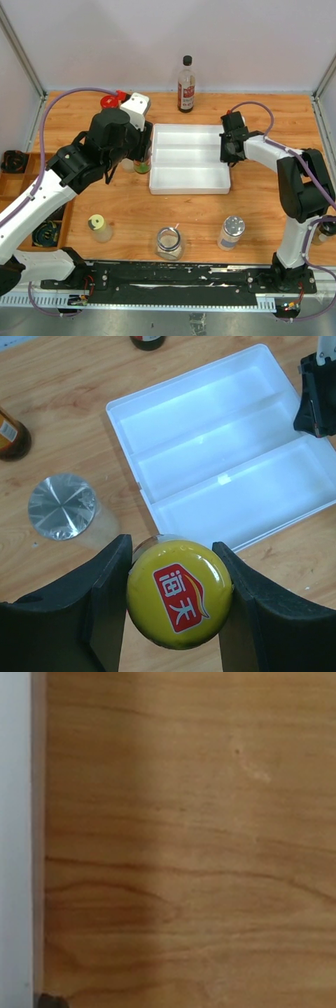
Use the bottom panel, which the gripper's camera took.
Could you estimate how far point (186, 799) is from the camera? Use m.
0.151m.
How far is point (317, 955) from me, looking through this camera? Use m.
The depth is 0.160m.
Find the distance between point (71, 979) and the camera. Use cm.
Estimated at 15.7cm.
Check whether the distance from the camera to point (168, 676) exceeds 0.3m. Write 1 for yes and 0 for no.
0
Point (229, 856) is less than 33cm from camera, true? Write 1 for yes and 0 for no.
1
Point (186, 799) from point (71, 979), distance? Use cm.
Estimated: 4.5cm.
